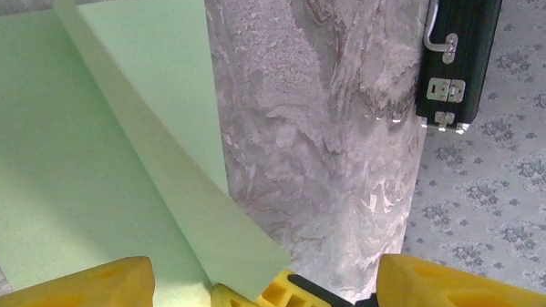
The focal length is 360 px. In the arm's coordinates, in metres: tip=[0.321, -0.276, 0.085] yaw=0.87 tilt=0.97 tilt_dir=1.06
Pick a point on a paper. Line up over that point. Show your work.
Paper: at (60, 194)
Spot straight below the gripper: (109, 204)
Gap right in the image ≈ -0.016 m
Gap up in the image ≈ 0.010 m
Image right, in the arm's axes = (cos(yaw), sin(yaw)) = (cos(0.87), sin(0.87)) = (0.645, 0.764)
Image up, in the arm's axes = (-sin(yaw), cos(yaw)) = (-0.764, 0.645)
Move = gap right × image right + gap up × image up = -0.016 × (0.645, 0.764) + 0.010 × (-0.764, 0.645) = (-0.018, -0.006) m
New position = tip + move = (0.321, -0.276) + (-0.018, -0.006) = (0.303, -0.282) m
Distance to move = √((-0.018)² + (-0.006)²) = 0.019 m
Lined up before the move (within 0.02 m)? 0.019 < 0.02, so yes
